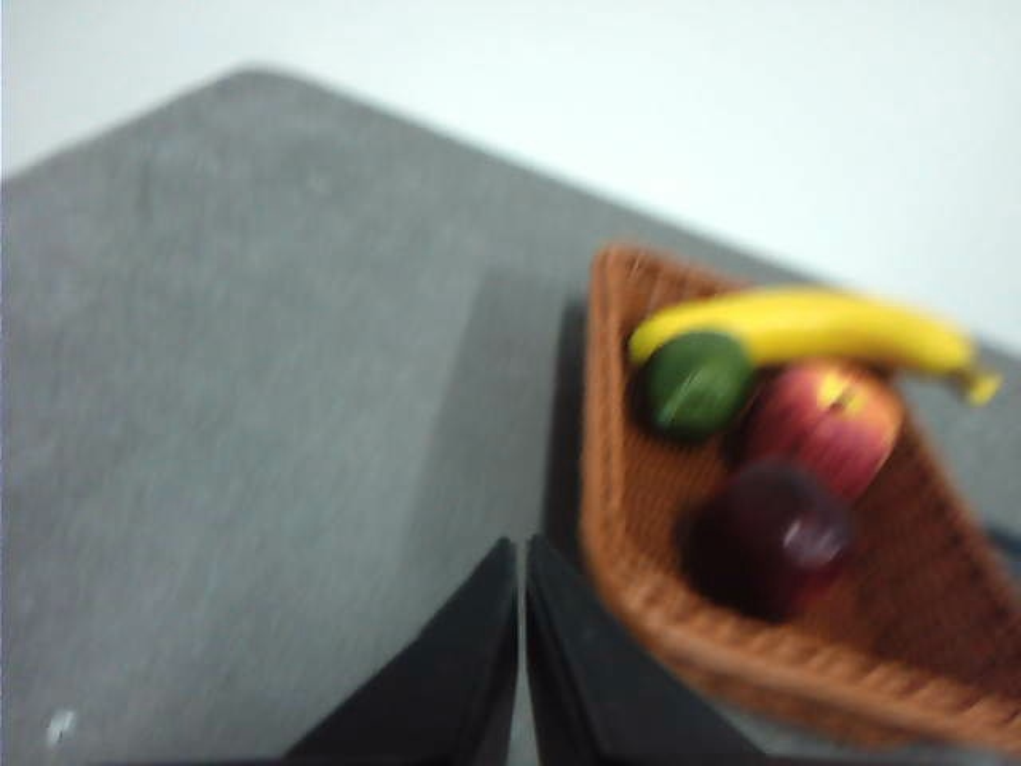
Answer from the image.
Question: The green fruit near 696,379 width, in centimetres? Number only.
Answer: 5.9

